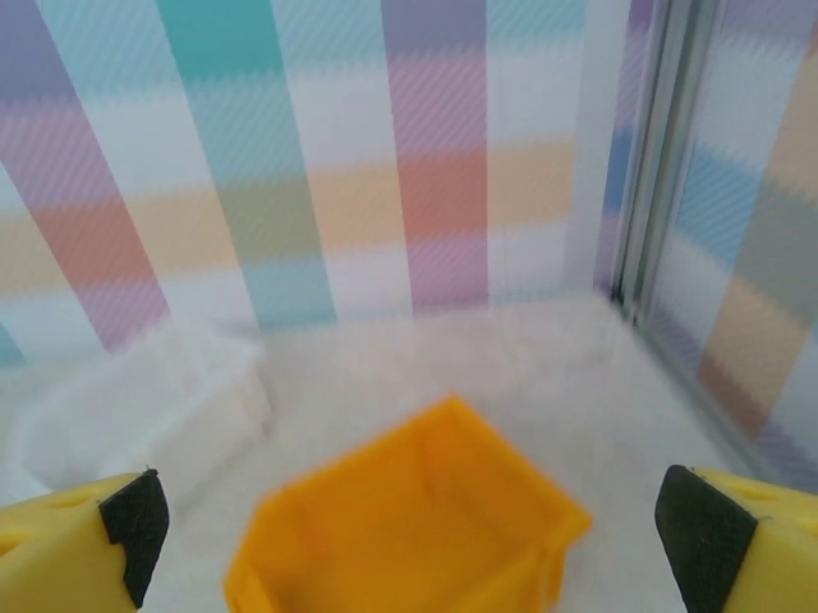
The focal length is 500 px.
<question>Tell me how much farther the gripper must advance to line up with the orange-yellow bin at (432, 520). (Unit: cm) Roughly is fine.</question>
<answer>18 centimeters</answer>
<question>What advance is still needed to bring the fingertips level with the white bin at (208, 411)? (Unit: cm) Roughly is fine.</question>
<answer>23 centimeters</answer>
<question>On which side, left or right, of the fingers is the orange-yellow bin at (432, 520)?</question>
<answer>right</answer>
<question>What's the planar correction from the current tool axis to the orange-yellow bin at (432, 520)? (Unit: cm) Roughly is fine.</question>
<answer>right: 2 centimeters, down: 21 centimeters</answer>
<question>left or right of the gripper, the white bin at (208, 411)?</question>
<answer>left</answer>
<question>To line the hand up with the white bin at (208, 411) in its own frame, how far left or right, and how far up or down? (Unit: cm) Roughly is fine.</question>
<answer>left: 15 centimeters, down: 16 centimeters</answer>
